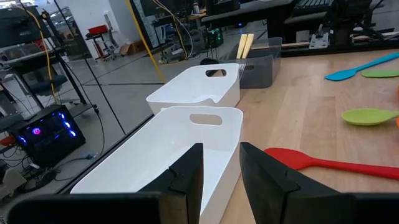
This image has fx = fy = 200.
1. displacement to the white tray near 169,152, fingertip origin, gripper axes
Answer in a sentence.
The move that takes the tool tip to the white tray near 169,152, in its own frame, is 6.4 centimetres to the left, 11.8 centimetres down and 19.4 centimetres forward.
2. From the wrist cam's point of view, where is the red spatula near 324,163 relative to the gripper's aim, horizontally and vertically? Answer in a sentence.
The in-plane displacement between the gripper axis and the red spatula near 324,163 amounts to 14.8 centimetres to the right and 9.3 centimetres down.
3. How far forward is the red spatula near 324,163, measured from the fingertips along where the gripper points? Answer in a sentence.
The axial distance from the jaws to the red spatula near 324,163 is 12.5 centimetres.
